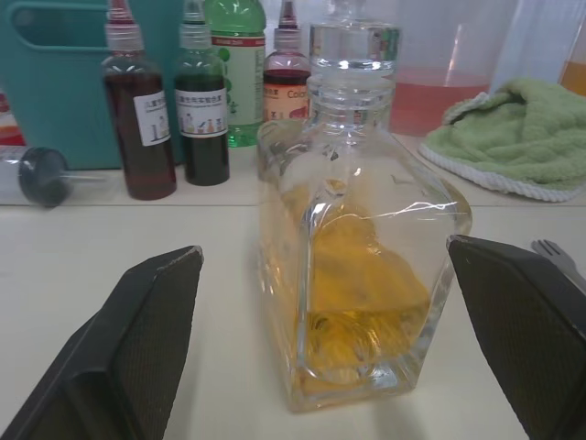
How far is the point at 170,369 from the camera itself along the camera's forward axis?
0.241 ft

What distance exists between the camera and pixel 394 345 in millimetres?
130

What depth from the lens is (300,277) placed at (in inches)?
4.42

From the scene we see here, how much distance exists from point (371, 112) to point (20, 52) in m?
0.276

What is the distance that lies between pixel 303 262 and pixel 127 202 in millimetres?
214

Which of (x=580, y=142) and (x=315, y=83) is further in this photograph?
(x=580, y=142)

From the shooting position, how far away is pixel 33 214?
253 mm

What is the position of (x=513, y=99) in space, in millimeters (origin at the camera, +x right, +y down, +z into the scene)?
(228, -122, 366)

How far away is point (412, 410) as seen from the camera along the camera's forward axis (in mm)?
138

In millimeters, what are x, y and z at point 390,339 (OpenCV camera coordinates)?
(35, 43, 128)

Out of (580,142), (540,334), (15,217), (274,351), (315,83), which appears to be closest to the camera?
(540,334)

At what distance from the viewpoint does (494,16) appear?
371 millimetres

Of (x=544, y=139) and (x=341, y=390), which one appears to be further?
(x=544, y=139)

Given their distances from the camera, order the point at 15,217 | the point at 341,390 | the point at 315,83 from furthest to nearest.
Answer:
the point at 15,217 > the point at 341,390 > the point at 315,83

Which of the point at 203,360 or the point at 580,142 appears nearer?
the point at 203,360

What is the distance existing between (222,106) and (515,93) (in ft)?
0.984

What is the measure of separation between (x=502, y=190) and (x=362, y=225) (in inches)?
10.03

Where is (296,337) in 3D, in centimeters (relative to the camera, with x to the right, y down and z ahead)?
(0.1, 4.1, 12.4)

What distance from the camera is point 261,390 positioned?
14.2cm

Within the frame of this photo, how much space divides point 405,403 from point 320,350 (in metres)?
0.046

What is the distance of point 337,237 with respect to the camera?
4.21 inches

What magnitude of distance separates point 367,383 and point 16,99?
321mm

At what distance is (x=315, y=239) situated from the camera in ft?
0.346
